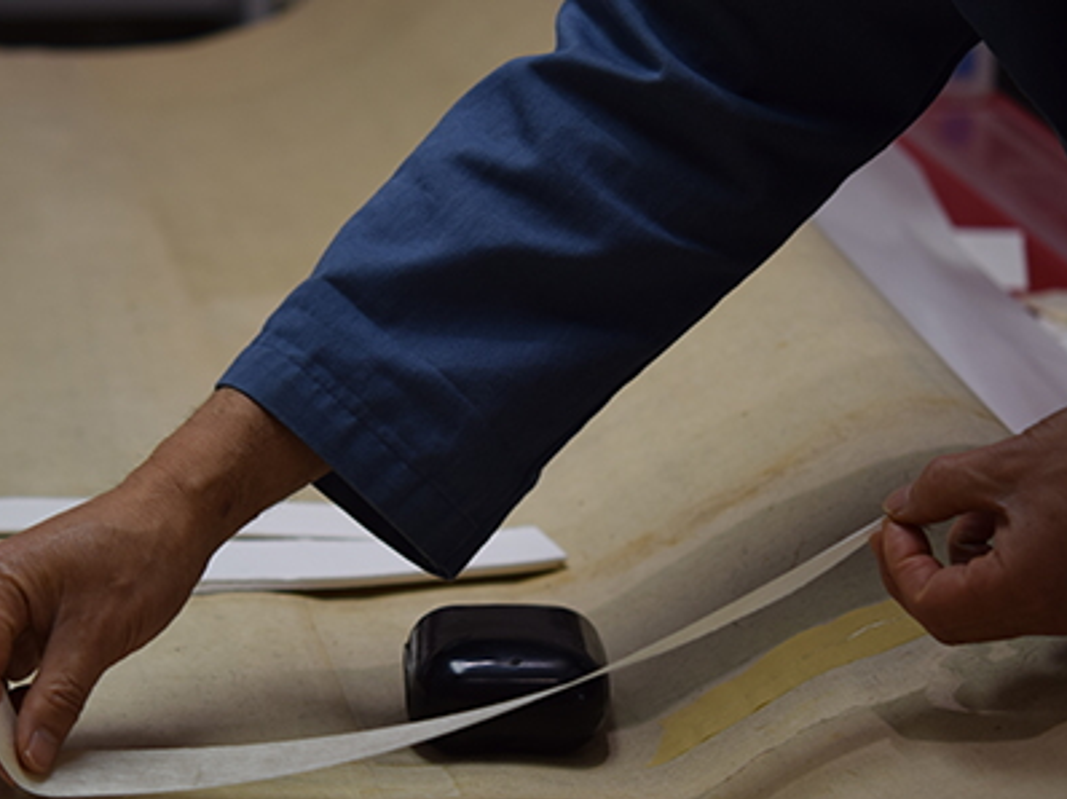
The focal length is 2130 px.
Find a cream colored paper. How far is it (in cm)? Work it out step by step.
Location: (344, 746)
Endpoints: (22, 786), (875, 529)
Size in the image = sqrt((875 - 22)^2 + (786 - 529)^2) = 891 px
Real size ≈ 43.7 cm
Distance from the camera = focal length * real size / size in the image = 2130 * 43.7 / 891 = 104.5 cm
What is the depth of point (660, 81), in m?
1.058
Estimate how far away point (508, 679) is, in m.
1.074
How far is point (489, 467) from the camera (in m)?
1.078
